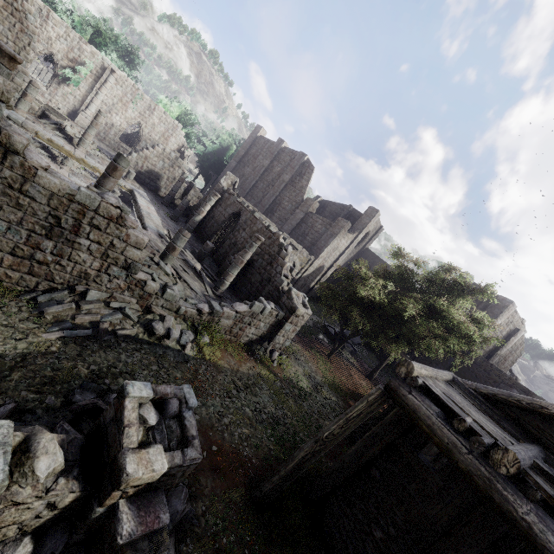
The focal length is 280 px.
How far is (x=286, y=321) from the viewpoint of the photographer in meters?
14.2

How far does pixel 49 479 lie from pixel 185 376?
18.8 feet

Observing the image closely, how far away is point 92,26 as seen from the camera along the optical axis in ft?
94.0

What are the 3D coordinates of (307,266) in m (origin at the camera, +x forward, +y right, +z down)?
(30.55, 3.39, -1.19)

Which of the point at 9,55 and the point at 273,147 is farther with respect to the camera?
the point at 273,147

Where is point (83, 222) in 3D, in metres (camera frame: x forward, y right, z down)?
(7.74, -5.40, -1.54)

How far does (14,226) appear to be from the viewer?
275 inches

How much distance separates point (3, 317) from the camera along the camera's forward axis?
6871 millimetres

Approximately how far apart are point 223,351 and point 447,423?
879cm

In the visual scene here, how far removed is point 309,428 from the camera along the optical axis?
1158 centimetres

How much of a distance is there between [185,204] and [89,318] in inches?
615

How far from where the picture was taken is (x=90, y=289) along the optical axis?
8578 millimetres

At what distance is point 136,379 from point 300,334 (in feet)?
47.5

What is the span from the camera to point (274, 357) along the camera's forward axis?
14.4 metres

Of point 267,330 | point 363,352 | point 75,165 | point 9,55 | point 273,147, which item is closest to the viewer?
point 9,55

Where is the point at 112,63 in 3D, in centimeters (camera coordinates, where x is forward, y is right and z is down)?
(2727, -1623, -2100)

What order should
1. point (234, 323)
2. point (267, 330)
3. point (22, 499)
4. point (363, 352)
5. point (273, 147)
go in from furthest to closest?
point (273, 147), point (363, 352), point (267, 330), point (234, 323), point (22, 499)

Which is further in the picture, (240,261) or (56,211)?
(240,261)

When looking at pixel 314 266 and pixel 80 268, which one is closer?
pixel 80 268

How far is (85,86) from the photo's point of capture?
2731 centimetres

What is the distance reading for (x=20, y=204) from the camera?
6.82 meters

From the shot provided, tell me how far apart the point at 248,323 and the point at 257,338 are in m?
1.42

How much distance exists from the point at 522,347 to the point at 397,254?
23913 mm
